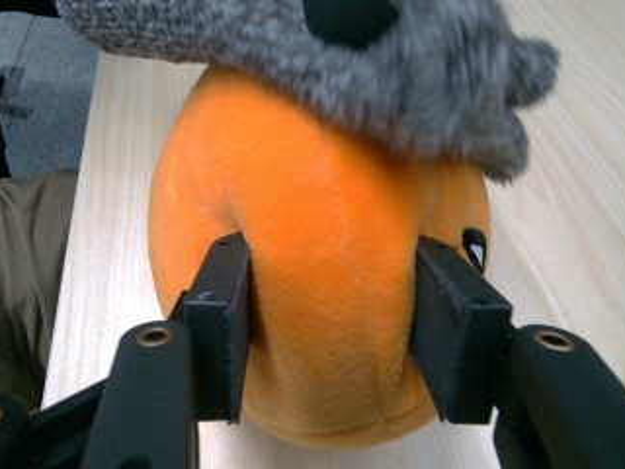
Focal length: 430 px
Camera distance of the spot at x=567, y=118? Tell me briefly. The spot at x=567, y=118 sits about 302mm away.
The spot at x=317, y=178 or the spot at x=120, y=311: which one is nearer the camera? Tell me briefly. The spot at x=317, y=178 is closer.
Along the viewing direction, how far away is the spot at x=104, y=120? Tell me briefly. The depth is 246mm.
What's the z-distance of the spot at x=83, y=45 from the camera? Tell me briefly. Approximately 1351mm.
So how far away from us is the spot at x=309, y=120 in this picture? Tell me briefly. Roughly 85mm from the viewpoint.
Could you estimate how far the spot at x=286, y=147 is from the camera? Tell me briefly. Maybe 85mm.
